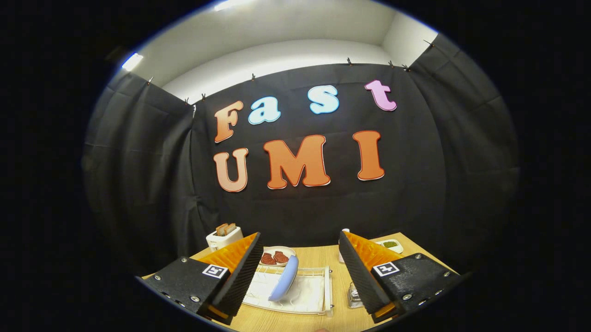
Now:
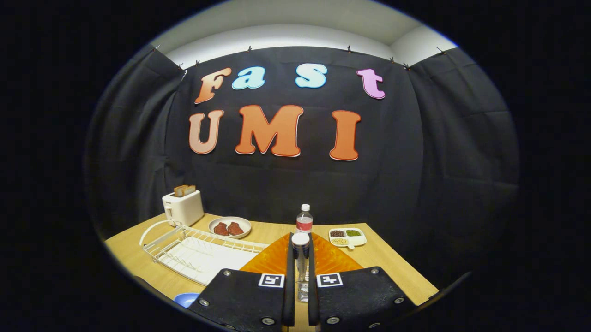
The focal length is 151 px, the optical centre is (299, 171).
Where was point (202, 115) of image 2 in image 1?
[226, 154]
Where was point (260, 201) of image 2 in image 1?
[300, 229]
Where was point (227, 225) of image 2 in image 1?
[272, 254]
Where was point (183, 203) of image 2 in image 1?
[228, 241]
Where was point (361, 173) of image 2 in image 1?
[390, 187]
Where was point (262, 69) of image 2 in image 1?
[274, 99]
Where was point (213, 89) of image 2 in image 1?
[230, 125]
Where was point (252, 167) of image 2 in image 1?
[286, 199]
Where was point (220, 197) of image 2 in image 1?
[259, 230]
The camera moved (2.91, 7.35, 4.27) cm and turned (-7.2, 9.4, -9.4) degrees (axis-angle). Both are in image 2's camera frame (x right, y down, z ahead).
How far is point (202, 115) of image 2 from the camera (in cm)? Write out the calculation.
Match in image 1: (226, 154)
Lens distortion: too large to triangulate
Estimated depth: about 72.9 cm
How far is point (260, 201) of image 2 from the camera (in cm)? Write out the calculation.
Match in image 1: (300, 229)
Lens distortion: too large to triangulate
Estimated depth: about 77.2 cm
